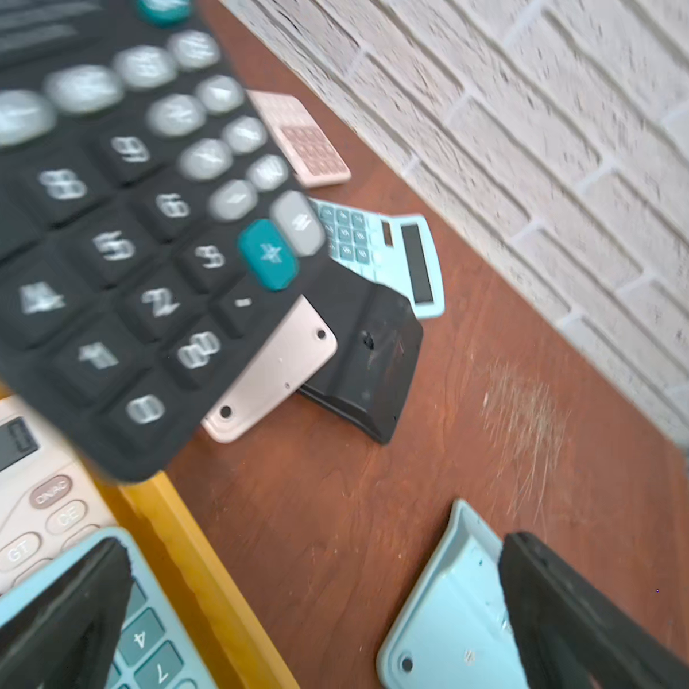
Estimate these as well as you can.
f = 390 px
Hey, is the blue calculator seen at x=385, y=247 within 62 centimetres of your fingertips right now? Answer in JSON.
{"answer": true}

